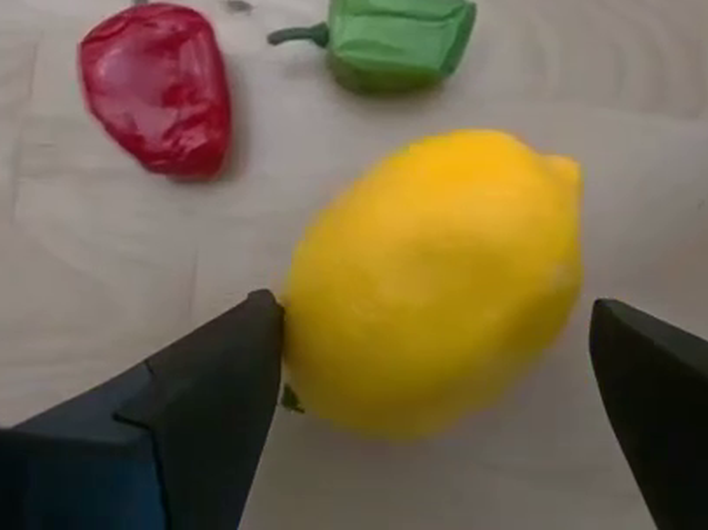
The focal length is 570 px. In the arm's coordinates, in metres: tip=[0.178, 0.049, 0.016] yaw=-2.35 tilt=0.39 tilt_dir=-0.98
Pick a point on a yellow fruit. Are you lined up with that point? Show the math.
Yellow fruit: at (436, 274)
Where the gripper would land: (447, 315)
Gap right in the picture ≈ -0.004 m
Gap up in the picture ≈ 0.009 m
Picture right, in the arm's axes = (cos(yaw), sin(yaw)) = (cos(-2.35), sin(-2.35)) = (-0.703, -0.711)
Picture up, in the arm's axes = (-sin(yaw), cos(yaw)) = (0.711, -0.703)
Move = gap right × picture right + gap up × picture up = -0.004 × (-0.703, -0.711) + 0.009 × (0.711, -0.703) = (0.009, -0.003) m
New position = tip + move = (0.178, 0.049) + (0.009, -0.003) = (0.187, 0.046) m
Length of the move = √(0.009² + (-0.003)²) = 0.009 m
Lined up (within 0.02 m)? 0.009 < 0.02, so yes
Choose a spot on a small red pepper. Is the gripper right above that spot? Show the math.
Small red pepper: at (150, 56)
Where the gripper would land: (447, 315)
Gap right in the picture ≈ -0.060 m
Gap up in the picture ≈ 0.053 m
Picture right, in the arm's axes = (cos(yaw), sin(yaw)) = (cos(-2.35), sin(-2.35)) = (-0.703, -0.711)
Picture up, in the arm's axes = (-sin(yaw), cos(yaw)) = (0.711, -0.703)
Move = gap right × picture right + gap up × picture up = -0.060 × (-0.703, -0.711) + 0.053 × (0.711, -0.703) = (0.080, 0.005) m
New position = tip + move = (0.178, 0.049) + (0.080, 0.005) = (0.258, 0.054) m
Length of the move = √(0.080² + 0.005²) = 0.080 m
Lined up (within 0.02 m)? 0.080 ≥ 0.02, so no
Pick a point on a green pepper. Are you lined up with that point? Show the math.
Green pepper: at (394, 32)
Where the gripper would land: (447, 315)
Gap right in the picture ≈ -0.010 m
Gap up in the picture ≈ 0.059 m
Picture right, in the arm's axes = (cos(yaw), sin(yaw)) = (cos(-2.35), sin(-2.35)) = (-0.703, -0.711)
Picture up, in the arm's axes = (-sin(yaw), cos(yaw)) = (0.711, -0.703)
Move = gap right × picture right + gap up × picture up = -0.010 × (-0.703, -0.711) + 0.059 × (0.711, -0.703) = (0.049, -0.034) m
New position = tip + move = (0.178, 0.049) + (0.049, -0.034) = (0.227, 0.015) m
Length of the move = √(0.049² + (-0.034)²) = 0.060 m
Lined up (within 0.02 m)? 0.060 ≥ 0.02, so no
